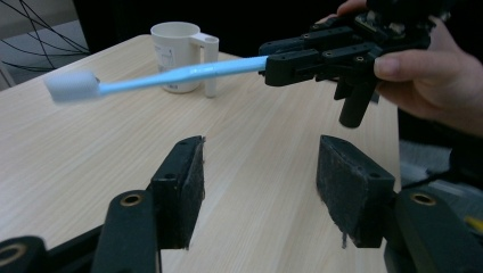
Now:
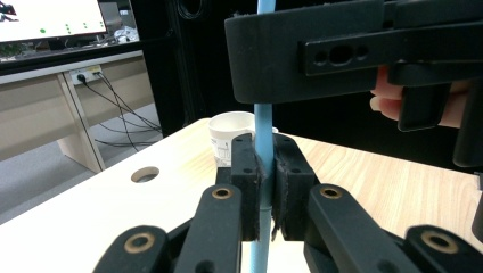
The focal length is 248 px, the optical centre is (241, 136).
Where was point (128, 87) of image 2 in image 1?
out of view
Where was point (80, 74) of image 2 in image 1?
out of view
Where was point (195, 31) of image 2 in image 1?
out of view
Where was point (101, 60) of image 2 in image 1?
out of view
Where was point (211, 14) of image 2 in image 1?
out of view
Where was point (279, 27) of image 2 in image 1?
moved
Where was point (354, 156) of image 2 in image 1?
hidden
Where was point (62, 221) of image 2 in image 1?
out of view
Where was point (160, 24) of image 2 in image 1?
out of view
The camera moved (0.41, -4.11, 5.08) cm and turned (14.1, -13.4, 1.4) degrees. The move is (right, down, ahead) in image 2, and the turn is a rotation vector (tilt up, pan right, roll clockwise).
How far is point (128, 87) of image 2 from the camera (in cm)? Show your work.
Match in image 1: out of view, so can't triangulate
Depth by eye ≈ 159.8 cm
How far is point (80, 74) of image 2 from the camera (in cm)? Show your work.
Match in image 1: out of view, so can't triangulate
Depth by eye ≈ 136.6 cm
